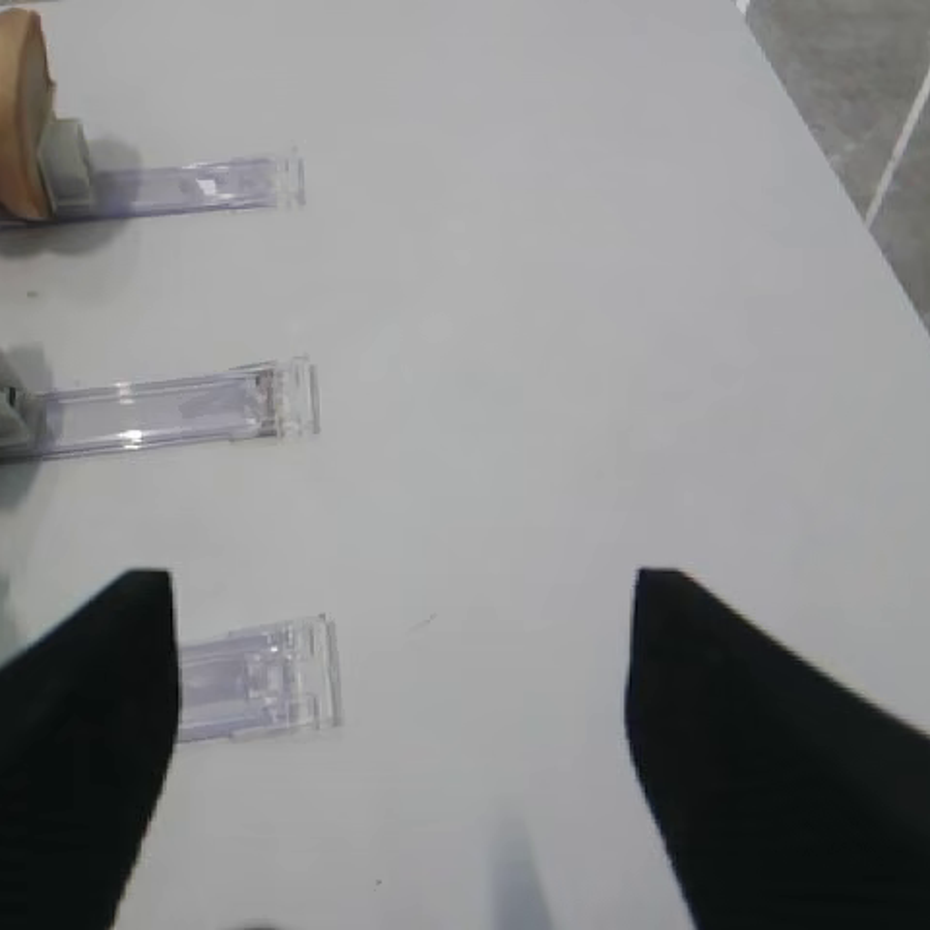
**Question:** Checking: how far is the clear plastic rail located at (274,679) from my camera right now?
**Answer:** 338 millimeters

